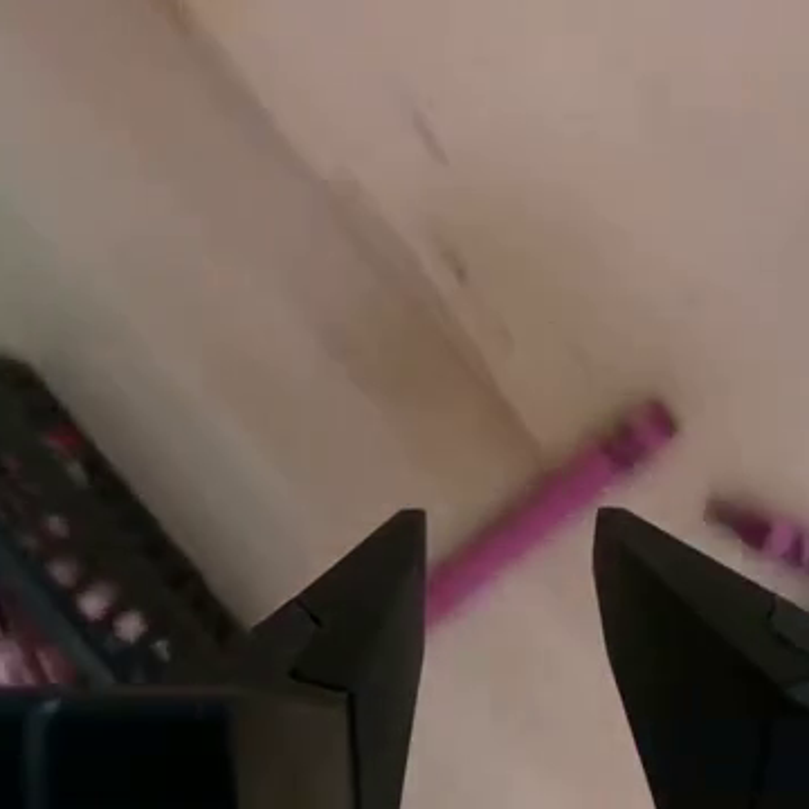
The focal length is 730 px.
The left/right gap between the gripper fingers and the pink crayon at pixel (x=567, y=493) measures 0.012 metres to the right.
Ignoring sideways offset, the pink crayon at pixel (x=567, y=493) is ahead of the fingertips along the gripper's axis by 0.031 metres.
